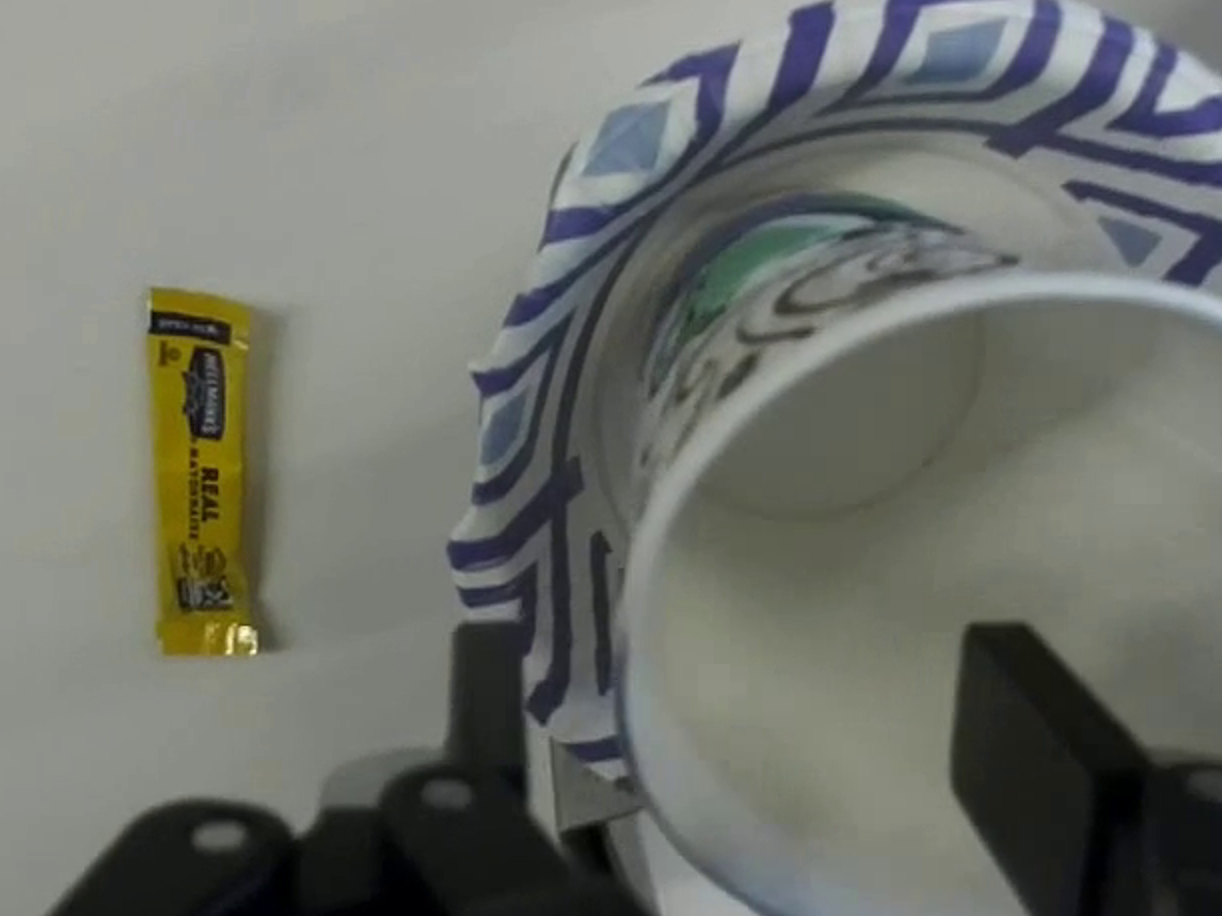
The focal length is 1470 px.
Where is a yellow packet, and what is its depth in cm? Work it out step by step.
Position in the image: (201, 471)
Opposite edges: (153, 474), (250, 471)
Size in pixels = sqrt((250 - 153)^2 + (474 - 471)^2) = 97 px
True size ≈ 2.7 cm
Distance from the camera = focal length * true size / size in pixels = 1470 * 2.7 / 97 = 40.9 cm
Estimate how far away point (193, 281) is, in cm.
37.8
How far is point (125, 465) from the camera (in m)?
0.40
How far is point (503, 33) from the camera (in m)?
0.35
